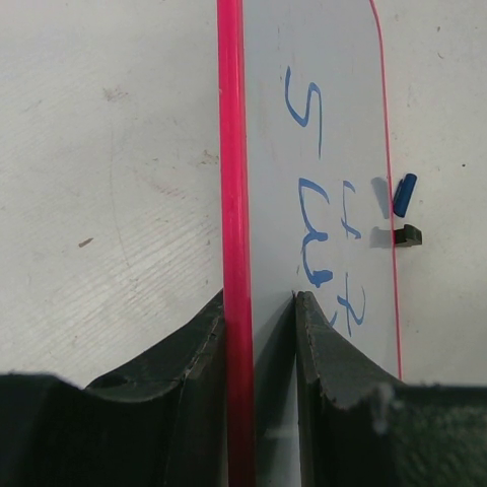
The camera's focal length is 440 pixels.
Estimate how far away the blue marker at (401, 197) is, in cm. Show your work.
True span: about 4.2 cm
Endpoints: (396, 214), (410, 173)
Span in the image = sqrt((410 - 396)^2 + (214 - 173)^2) = 43 px
Depth = focal length * true span / span in the image = 440 * 4.2 / 43 = 43.0 cm
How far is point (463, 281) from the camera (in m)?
0.421
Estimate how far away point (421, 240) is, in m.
0.403
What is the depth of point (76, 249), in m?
0.358
